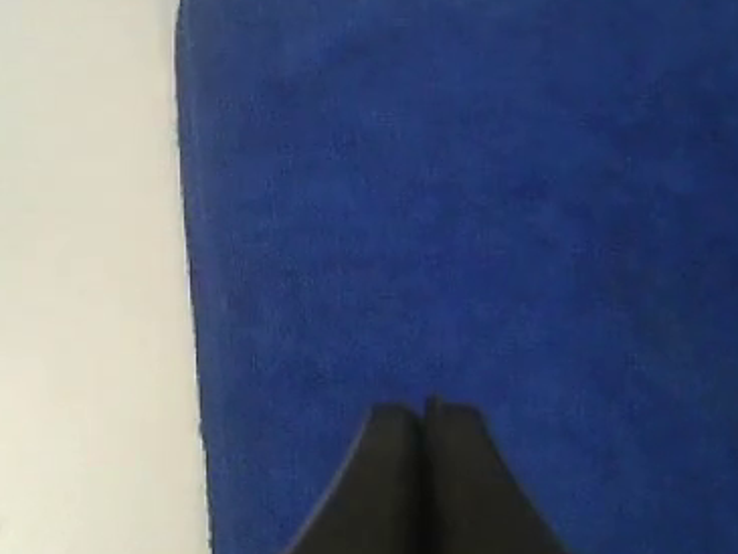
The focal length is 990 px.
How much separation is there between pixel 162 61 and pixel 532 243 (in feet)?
0.49

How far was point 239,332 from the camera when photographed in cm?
32.9

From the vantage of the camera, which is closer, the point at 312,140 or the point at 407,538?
the point at 407,538

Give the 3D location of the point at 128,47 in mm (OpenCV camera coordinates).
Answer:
(-88, -84, 364)

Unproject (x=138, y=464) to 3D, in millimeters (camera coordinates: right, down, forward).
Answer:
(-73, 59, 323)

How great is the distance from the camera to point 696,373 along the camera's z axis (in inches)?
12.77

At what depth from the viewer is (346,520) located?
9.0cm

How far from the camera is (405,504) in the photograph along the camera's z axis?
93mm

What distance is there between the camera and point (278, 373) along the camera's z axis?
0.32m

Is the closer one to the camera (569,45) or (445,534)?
(445,534)

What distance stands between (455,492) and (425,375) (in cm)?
23.0

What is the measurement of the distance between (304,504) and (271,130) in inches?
4.99

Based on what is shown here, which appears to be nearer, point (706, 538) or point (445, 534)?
point (445, 534)

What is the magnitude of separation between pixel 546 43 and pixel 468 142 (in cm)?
4.8

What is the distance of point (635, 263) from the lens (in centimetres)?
33.4

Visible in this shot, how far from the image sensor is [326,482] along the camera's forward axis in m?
0.32

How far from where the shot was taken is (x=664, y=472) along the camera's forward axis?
316mm

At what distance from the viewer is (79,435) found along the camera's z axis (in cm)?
32.5

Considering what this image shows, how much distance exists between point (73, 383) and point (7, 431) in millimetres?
24

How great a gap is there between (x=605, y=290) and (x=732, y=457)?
6.6cm

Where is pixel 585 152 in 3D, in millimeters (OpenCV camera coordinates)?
(76, -44, 345)
